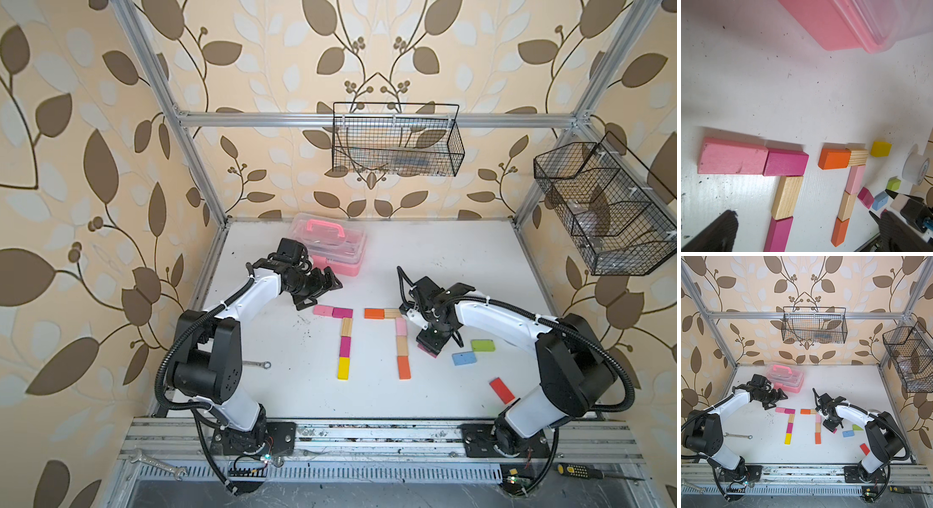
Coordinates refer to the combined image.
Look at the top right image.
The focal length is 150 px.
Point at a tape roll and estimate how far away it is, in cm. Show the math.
Position in the image: (914, 167)
Opposite edges: (910, 181), (920, 155)
Apparent size = √((920 − 910)² + (181 − 155)²) = 28 px
Real size ≈ 8.9 cm
Depth = focal length × real size ÷ apparent size = 150 × 8.9 ÷ 28 = 47.7 cm
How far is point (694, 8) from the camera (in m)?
0.114
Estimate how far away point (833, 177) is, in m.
0.277
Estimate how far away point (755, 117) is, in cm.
16.4
